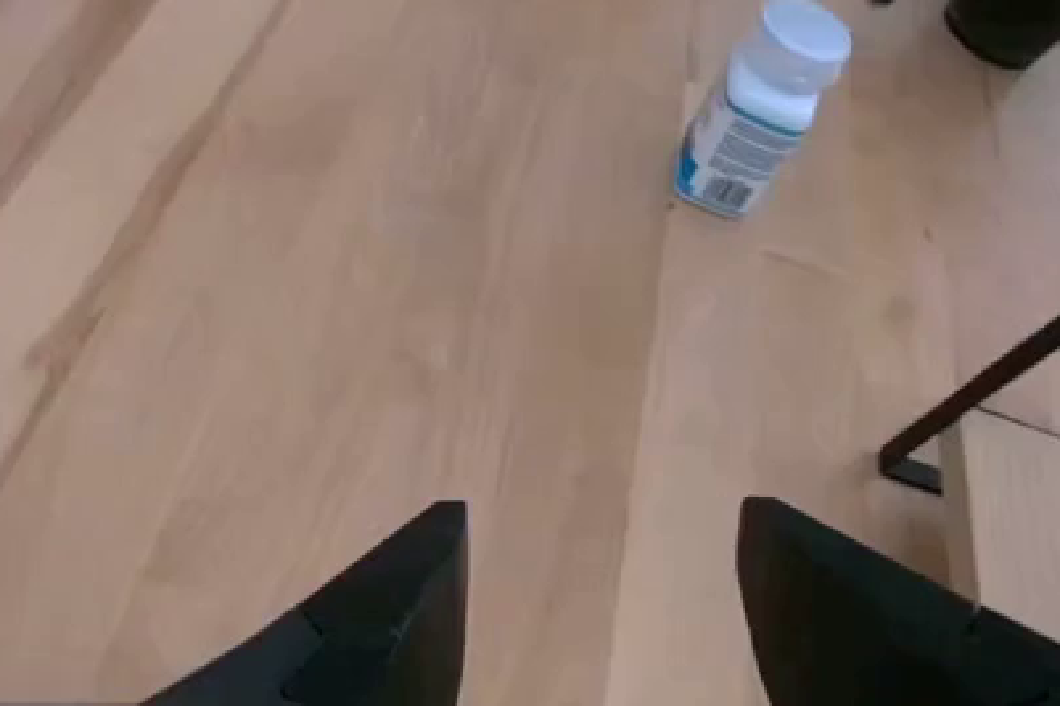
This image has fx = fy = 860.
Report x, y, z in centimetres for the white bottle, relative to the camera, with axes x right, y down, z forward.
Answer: 9.3, -10.6, 33.8
